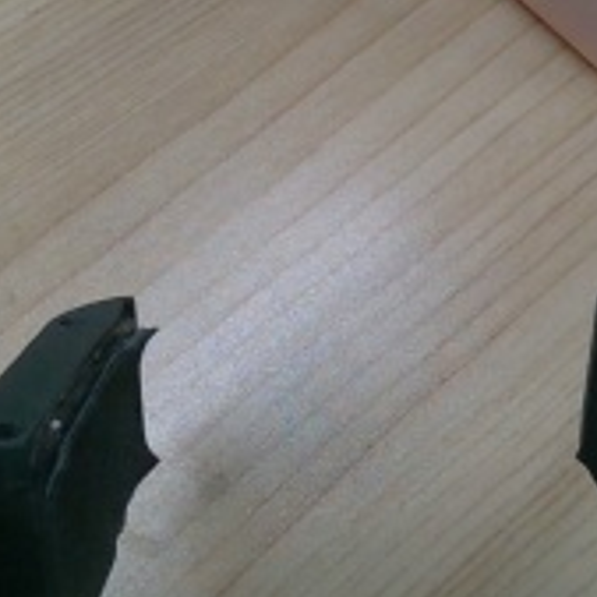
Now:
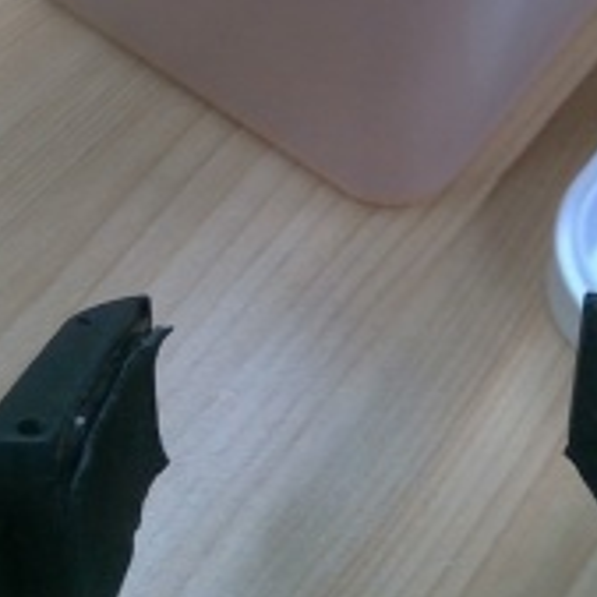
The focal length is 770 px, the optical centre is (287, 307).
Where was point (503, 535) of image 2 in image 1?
out of view
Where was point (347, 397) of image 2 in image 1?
[560, 303]
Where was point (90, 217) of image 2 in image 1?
[280, 36]
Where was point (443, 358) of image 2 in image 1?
out of view
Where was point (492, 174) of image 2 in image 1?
out of view
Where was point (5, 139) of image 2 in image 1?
out of view
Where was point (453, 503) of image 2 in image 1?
out of view
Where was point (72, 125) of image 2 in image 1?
out of view
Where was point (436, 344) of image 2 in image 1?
out of view
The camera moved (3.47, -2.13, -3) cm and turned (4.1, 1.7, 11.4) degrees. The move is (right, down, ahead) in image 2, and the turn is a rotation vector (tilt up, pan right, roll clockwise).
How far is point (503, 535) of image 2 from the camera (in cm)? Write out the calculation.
Match in image 1: out of view, so can't triangulate
Depth ≈ 17.0 cm
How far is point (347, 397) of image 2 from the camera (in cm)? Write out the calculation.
Match in image 1: (560, 303)
Lens distortion: small
Corrected for the turn = (560, 303) rotated by (-4.1, -1.7, -11.4) degrees = (534, 306)
Parallax in x = 534 - 347 = 187 px
Pixels from centre = 534 - 287 = 247 px
Depth = (focal length · move right - pixels from centre · move ahead) / parallax = (770 · 3.47 - 247 · (-3)) / 187 = (2671.9 - (-741)) / 187 = 3412.9 / 187 = 18.3 cm
